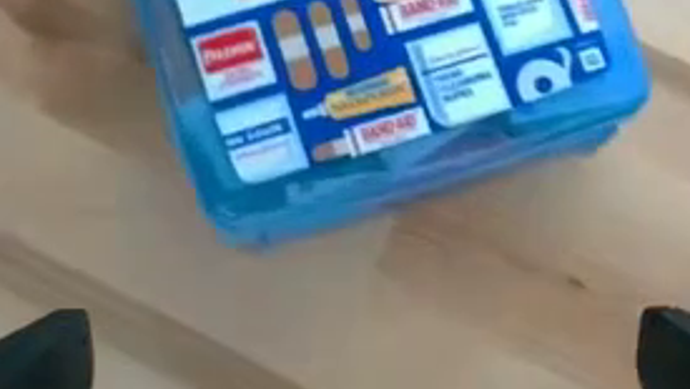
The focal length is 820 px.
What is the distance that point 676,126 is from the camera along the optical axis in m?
0.31

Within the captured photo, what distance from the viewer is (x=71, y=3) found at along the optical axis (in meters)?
0.31

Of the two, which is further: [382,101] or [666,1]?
[666,1]

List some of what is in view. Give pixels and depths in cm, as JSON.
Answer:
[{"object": "first-aid box", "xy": [380, 6], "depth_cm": 27.0}]

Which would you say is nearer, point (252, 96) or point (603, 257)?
point (252, 96)

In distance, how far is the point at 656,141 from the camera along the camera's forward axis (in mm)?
312

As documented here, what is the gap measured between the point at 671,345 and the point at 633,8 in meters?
0.25

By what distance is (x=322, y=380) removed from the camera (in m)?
0.28

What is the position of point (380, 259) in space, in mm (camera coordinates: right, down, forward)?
(12, 23, 295)

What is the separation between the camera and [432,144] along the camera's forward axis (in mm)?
261

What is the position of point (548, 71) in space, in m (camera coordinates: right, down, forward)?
(0.066, -0.040, 0.269)

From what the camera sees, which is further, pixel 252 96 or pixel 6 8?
pixel 6 8

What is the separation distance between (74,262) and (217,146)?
74 mm

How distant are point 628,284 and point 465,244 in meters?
0.06

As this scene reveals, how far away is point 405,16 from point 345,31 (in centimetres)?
2.0

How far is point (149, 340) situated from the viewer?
28.3 cm

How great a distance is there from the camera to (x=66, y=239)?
289mm

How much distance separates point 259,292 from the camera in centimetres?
28.9
